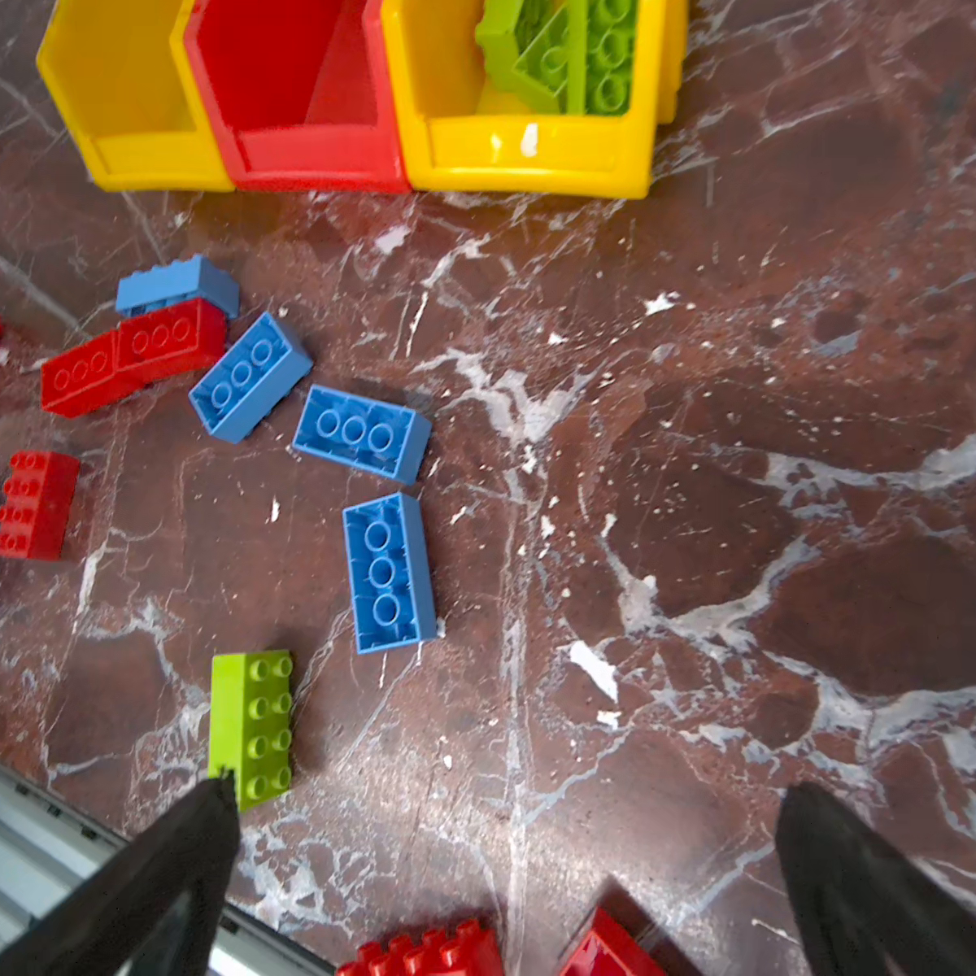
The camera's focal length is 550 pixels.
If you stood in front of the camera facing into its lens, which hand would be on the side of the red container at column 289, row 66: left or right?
right

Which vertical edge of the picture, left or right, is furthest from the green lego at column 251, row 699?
right

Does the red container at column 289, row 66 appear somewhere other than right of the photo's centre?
yes

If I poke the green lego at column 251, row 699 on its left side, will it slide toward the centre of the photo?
yes

